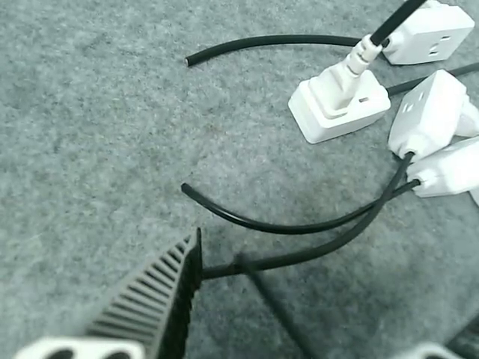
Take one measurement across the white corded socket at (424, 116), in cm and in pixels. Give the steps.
Physical size ≈ 4.7 cm
Opposite edges: (390, 131), (468, 98)
Size in pixels = √((468 − 390)² + (131 − 98)²) = 85 px
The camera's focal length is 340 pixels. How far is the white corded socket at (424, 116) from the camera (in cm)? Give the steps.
Distance = focal length × physical size / size in pixels = 340 × 4.7 / 85 = 18.8 cm
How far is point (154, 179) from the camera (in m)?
0.158
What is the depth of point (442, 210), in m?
0.188
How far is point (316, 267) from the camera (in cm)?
15.9
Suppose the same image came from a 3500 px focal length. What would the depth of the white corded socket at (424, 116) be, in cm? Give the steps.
Distance = focal length × physical size / size in pixels = 3500 × 4.7 / 85 = 193.5 cm
